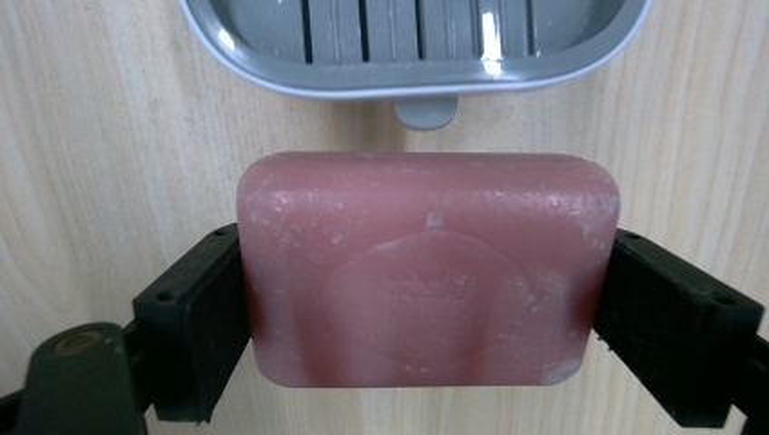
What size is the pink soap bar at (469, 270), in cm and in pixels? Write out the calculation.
Real size ≈ 6.9 cm
Opposite edges: (245, 270), (604, 270)
Size in pixels = 604 - 245 = 359 px
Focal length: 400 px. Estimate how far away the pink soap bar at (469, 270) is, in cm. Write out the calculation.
Distance from the camera = focal length × real size / size in pixels = 400 × 6.9 / 359 = 7.7 cm
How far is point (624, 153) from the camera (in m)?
0.175
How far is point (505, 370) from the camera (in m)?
0.080
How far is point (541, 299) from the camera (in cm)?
7.5
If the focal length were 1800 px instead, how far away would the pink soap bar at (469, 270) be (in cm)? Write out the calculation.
Distance from the camera = focal length × real size / size in pixels = 1800 × 6.9 / 359 = 34.6 cm
